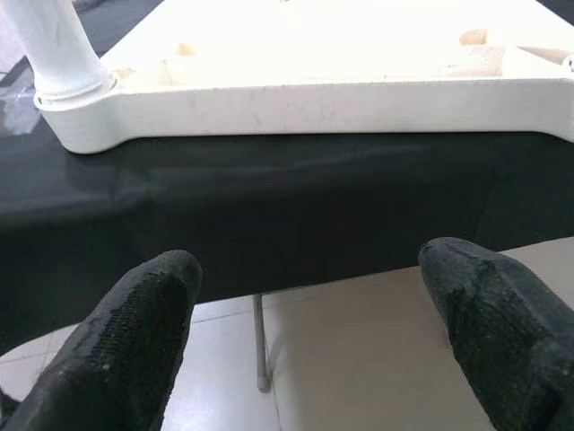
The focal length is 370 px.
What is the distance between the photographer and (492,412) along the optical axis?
0.070 m

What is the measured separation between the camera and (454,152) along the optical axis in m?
0.241

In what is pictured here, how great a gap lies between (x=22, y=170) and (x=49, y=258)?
0.232 feet

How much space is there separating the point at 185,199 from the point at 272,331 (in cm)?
80.1

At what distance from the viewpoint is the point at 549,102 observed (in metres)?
0.231

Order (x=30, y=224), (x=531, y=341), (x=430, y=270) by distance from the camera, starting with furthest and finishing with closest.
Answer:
(x=30, y=224)
(x=430, y=270)
(x=531, y=341)

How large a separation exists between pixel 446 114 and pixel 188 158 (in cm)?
17.1

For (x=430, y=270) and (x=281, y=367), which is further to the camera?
(x=281, y=367)

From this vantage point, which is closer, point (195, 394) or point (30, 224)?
point (30, 224)

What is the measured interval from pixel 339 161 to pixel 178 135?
11.4 cm

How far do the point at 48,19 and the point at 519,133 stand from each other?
0.963ft

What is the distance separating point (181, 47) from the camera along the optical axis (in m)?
0.357

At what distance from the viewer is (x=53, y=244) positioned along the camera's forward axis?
22.9 centimetres

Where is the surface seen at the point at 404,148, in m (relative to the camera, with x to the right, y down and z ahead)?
(0.072, -0.043, 0.241)

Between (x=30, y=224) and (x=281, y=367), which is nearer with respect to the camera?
(x=30, y=224)

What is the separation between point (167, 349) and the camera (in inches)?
2.93

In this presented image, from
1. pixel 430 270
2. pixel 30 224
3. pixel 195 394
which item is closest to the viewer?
pixel 430 270

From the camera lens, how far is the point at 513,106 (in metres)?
0.234

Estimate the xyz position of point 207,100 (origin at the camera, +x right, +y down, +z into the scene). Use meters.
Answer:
(-0.055, -0.074, 0.238)

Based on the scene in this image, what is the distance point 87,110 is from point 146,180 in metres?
0.056

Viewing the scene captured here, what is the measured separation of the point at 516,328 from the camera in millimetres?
64

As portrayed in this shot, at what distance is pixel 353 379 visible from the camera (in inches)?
33.94

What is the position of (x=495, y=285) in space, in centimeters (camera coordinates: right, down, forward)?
(3.8, 1.3, 7.0)
